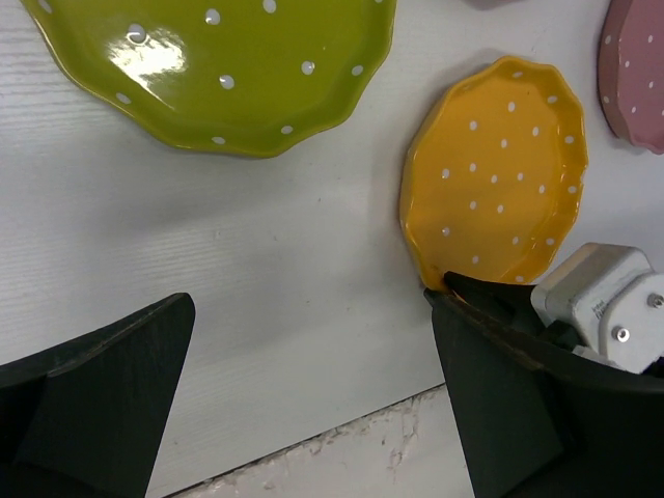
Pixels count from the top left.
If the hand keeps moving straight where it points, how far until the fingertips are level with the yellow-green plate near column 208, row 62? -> Something like 129 mm.
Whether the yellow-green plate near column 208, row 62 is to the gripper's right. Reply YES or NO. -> NO
